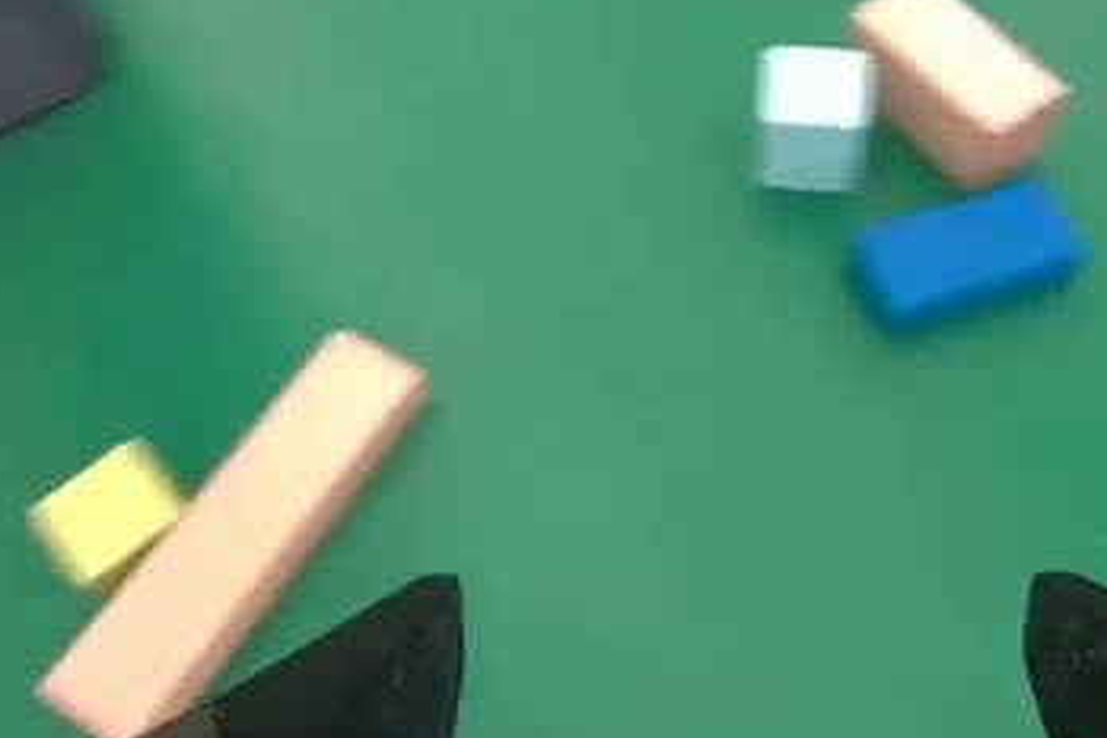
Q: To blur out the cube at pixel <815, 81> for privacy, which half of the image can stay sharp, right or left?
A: left
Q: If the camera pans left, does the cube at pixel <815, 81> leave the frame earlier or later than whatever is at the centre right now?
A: earlier
